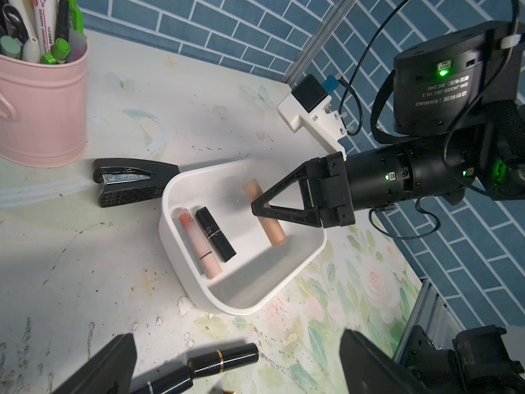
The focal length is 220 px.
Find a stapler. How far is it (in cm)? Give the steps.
Location: (133, 179)
Edge pixels: (134, 159), (139, 200)
Size in pixels = sqrt((139 - 134)^2 + (200 - 159)^2) = 41 px
True size ≈ 4.9 cm
Distance = focal length * true size / size in pixels = 220 * 4.9 / 41 = 26.3 cm
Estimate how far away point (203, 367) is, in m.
0.223
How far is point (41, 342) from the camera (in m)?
0.183
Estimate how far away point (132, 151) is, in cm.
31.0
